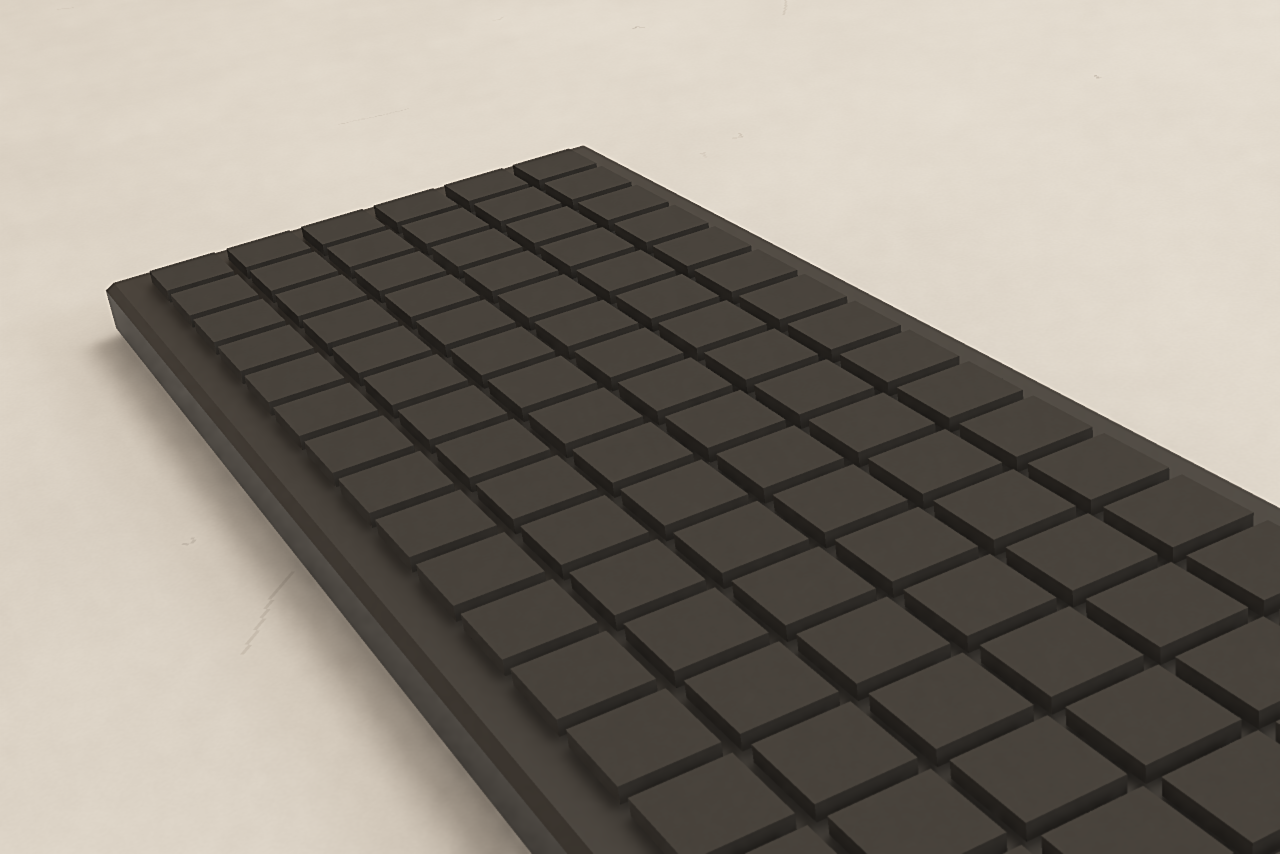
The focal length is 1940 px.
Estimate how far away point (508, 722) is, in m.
0.280
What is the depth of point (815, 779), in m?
0.254
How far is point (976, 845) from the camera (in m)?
0.238
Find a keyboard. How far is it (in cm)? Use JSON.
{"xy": [729, 534], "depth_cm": 31.3}
